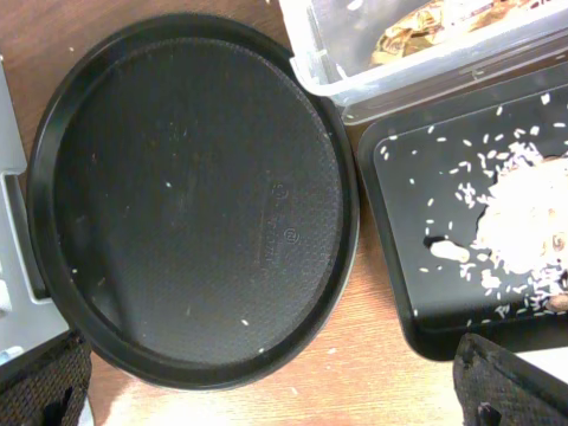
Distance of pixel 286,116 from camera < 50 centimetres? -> Yes
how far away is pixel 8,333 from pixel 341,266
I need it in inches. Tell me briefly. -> Pixel 341,266 and pixel 8,333 are 13.3 inches apart.
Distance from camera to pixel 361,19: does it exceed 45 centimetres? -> No
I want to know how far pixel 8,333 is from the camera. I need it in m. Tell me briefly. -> Pixel 8,333 sits 0.373 metres from the camera.
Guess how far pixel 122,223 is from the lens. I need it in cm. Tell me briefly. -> Seen from the camera, pixel 122,223 lies at a depth of 40.4 centimetres.
